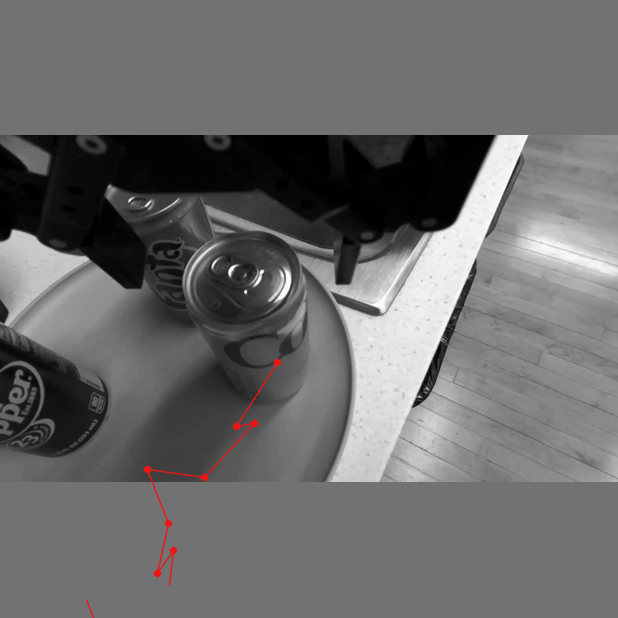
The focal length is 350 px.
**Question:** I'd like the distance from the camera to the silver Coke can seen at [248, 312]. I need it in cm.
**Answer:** Maybe 15.1 centimeters.

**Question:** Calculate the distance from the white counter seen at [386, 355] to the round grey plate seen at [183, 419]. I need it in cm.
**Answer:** Approximately 14.4 centimeters.

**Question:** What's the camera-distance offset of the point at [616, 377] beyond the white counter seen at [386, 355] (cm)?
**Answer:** Depth difference is 81.8 centimeters.

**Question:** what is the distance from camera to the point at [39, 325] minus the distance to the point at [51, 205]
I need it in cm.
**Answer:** It's 18.7 centimeters deeper.

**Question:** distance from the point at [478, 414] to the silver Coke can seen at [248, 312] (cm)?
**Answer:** I get 109.4 centimeters.

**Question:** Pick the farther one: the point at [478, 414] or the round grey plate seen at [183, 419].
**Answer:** I think the point at [478, 414].

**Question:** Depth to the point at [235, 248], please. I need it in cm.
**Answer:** Looks like 16.5 centimeters.

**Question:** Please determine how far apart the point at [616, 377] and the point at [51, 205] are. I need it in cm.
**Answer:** It's about 142.0 centimeters.

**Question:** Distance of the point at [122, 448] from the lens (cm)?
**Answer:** Looks like 22.6 centimeters.

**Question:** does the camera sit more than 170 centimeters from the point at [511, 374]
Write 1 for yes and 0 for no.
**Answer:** 0

